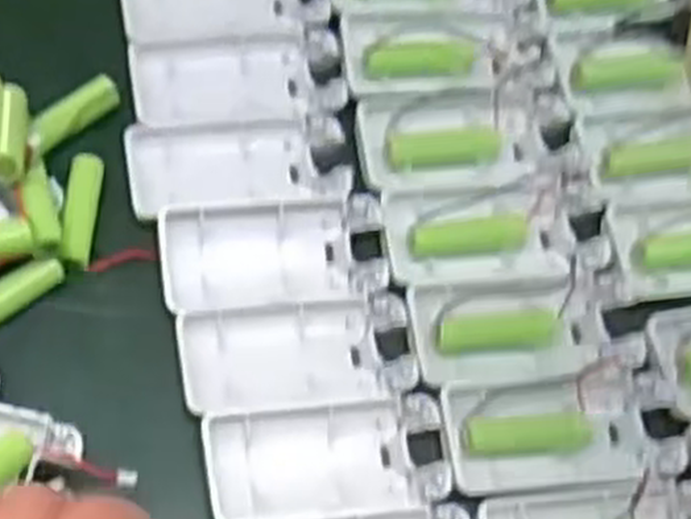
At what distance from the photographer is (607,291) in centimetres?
47.3

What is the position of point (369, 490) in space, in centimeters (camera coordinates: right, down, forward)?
(0.9, 9.3, 42.0)

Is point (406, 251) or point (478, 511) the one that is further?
point (406, 251)

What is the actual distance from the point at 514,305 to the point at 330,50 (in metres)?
0.143

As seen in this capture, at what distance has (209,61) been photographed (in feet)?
1.611

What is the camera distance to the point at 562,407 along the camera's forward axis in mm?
446

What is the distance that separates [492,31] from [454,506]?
0.764ft

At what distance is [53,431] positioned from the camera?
1.204ft

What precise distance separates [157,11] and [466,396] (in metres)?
0.231

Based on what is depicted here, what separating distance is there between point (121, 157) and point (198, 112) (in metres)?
0.047

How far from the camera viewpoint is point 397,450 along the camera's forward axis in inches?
16.67

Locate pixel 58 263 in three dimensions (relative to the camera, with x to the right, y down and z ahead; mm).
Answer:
(-118, 1, 418)

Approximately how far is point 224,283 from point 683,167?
0.215 meters

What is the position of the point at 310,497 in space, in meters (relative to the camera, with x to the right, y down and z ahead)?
(-0.014, 0.095, 0.413)

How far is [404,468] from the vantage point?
0.421 metres

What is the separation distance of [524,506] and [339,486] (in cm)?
7.1

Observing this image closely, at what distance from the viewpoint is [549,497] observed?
0.426 m

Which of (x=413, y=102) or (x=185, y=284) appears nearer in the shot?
(x=185, y=284)

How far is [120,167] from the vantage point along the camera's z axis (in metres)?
0.450

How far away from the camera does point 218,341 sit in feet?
1.409
